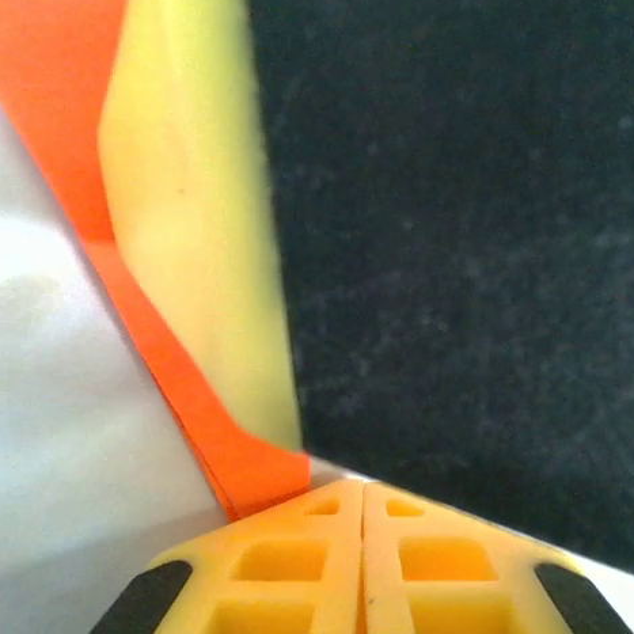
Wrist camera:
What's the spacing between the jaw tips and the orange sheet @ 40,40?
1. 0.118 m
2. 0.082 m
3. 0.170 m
2
